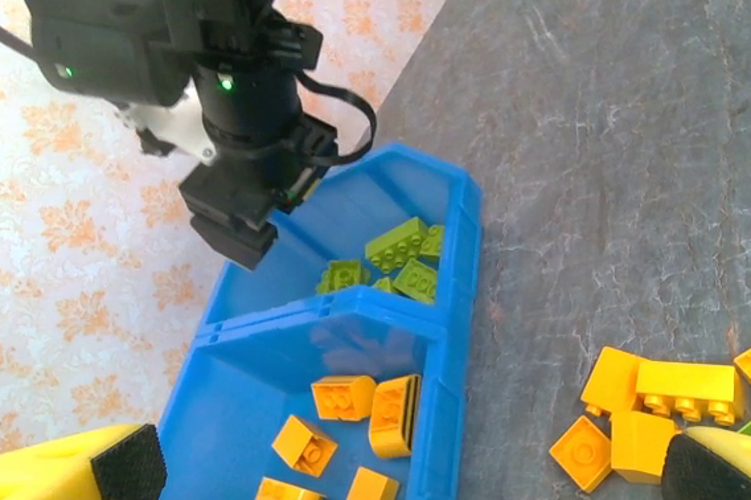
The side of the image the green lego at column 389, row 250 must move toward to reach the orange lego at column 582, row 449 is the right.
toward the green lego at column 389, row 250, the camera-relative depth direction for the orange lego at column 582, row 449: farther
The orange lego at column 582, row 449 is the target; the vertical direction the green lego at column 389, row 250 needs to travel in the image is down.
